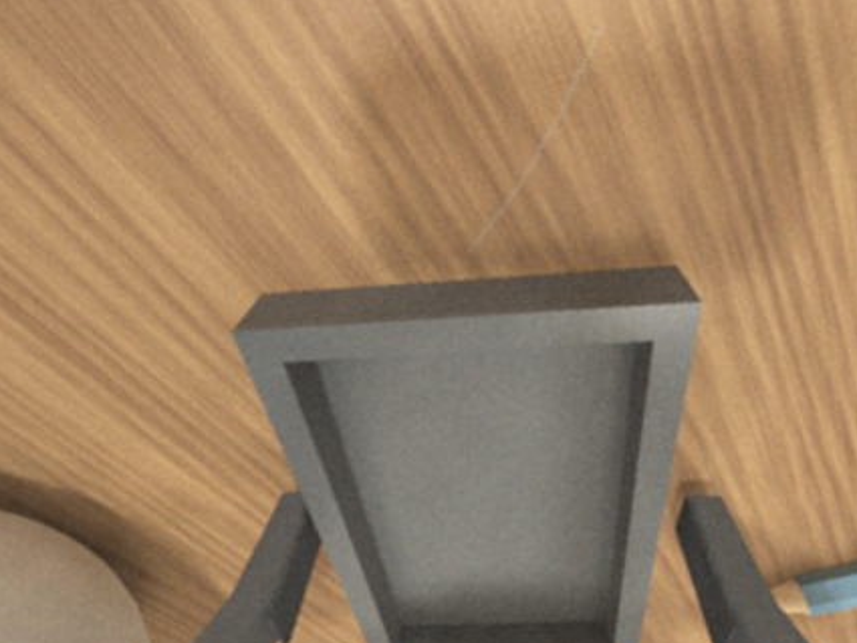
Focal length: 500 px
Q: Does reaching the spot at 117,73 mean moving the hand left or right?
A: left
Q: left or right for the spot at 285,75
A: left
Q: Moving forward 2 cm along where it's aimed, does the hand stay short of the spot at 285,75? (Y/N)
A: N
